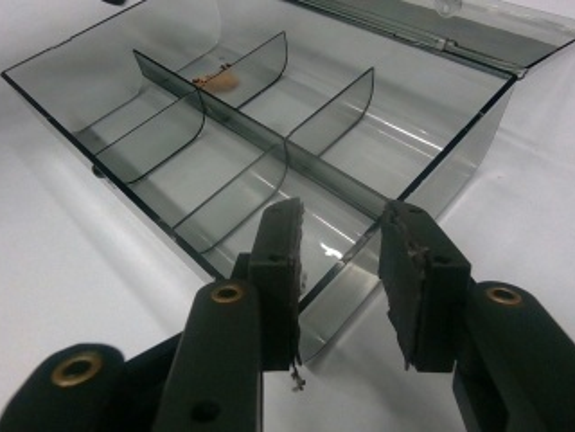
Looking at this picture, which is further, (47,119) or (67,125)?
(67,125)

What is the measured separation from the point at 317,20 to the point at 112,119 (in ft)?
0.406

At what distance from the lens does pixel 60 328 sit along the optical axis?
15.2 centimetres

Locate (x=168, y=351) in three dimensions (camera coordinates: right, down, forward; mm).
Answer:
(-21, 23, 68)

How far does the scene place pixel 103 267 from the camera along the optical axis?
16.7 cm

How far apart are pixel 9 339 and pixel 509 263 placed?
0.628 feet

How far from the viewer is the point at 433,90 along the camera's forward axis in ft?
0.534

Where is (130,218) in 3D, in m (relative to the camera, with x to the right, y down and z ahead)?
(-0.071, 0.001, 0.180)

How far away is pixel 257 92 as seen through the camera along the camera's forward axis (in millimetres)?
218

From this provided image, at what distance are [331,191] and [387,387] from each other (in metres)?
0.077

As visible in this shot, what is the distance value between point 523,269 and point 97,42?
0.221m

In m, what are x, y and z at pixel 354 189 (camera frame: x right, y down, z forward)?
(0.025, -0.010, 0.145)

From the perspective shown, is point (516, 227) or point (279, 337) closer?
point (279, 337)

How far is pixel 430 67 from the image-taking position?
15.6cm

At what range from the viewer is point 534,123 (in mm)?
180

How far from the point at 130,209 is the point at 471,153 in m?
0.148

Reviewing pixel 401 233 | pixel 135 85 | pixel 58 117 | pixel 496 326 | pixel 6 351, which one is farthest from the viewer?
pixel 135 85

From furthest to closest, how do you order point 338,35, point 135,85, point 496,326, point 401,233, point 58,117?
point 135,85
point 58,117
point 338,35
point 401,233
point 496,326

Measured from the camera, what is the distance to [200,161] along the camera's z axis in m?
0.191

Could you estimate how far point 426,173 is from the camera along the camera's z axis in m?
0.110

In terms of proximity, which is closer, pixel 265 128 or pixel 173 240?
pixel 173 240

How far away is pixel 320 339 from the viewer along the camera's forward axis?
0.125m

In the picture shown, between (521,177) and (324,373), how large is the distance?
118mm
